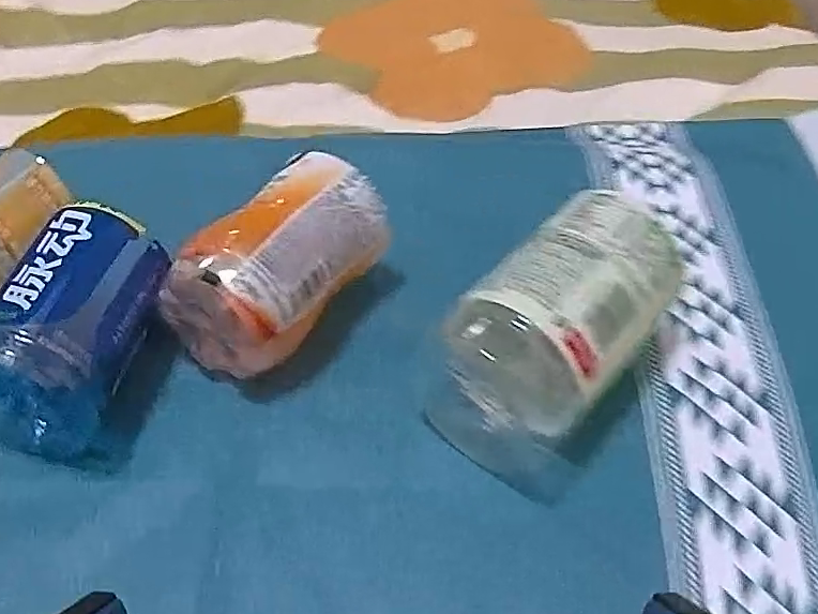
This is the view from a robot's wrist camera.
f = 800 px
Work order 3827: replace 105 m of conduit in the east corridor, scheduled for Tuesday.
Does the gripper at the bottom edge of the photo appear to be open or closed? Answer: Open
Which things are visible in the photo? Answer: The photo shows several plastic bottles with labels, a teal cloth with a patterned white band, a striped fabric with an orange flower, and two dark gripper tips.
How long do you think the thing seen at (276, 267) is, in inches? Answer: 4.0
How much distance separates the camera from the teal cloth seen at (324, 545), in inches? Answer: 11.4
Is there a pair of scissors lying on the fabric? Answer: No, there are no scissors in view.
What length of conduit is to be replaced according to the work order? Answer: 105 m
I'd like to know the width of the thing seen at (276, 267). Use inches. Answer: 2.1
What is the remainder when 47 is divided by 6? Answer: Five
